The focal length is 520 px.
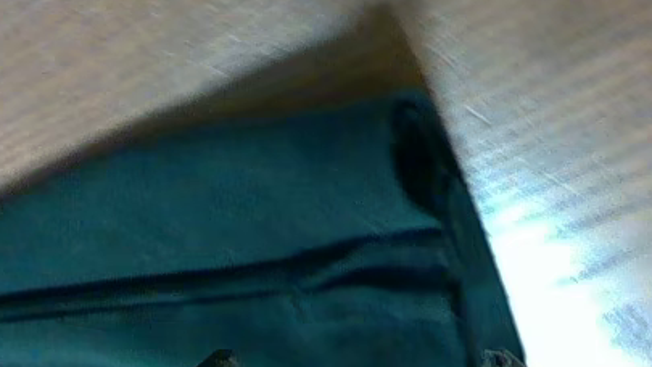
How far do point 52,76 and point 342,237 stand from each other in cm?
10.2

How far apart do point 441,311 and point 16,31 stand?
6.15 inches

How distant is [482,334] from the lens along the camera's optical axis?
0.168 m

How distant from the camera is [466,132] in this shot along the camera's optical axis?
150 mm

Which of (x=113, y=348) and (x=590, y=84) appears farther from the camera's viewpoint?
(x=113, y=348)

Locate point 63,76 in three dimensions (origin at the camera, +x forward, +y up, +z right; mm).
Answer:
(166, 33, -80)

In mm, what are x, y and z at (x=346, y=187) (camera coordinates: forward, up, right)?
(153, -1, 6)

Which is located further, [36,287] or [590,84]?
[36,287]

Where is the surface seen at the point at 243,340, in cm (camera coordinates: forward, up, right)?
(18.0, -5.4, -2.8)

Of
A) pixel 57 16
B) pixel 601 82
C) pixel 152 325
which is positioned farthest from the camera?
pixel 152 325

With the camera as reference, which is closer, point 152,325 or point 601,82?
point 601,82

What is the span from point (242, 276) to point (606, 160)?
0.389 feet

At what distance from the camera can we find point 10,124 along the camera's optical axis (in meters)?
0.177

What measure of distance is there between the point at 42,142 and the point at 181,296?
0.068m

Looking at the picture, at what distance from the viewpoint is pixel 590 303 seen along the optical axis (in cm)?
16.6

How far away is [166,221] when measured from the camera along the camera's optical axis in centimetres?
17.4

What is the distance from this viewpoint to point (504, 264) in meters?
0.166

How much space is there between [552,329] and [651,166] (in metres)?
0.064

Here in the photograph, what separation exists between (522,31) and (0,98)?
16.1 centimetres

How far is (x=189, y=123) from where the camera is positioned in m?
0.165

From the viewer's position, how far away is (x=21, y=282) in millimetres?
198

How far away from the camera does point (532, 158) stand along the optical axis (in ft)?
0.490

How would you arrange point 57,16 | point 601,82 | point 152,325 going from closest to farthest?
point 601,82, point 57,16, point 152,325
